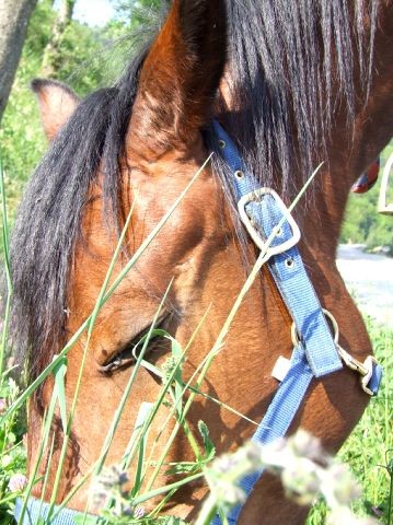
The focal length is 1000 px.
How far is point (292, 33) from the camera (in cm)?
98.9
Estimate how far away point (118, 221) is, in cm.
88.6
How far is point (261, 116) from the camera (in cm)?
96.0
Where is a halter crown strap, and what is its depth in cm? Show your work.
Location: (285, 263)
Opposite edges: (215, 120), (331, 372)
Size in the image = √((331 − 215)² + (372 − 120)²) = 277 px
Actual size ≈ 26.0 cm
Depth = focal length × actual size / size in the image = 1000 × 26.0 / 277 = 93.9 cm
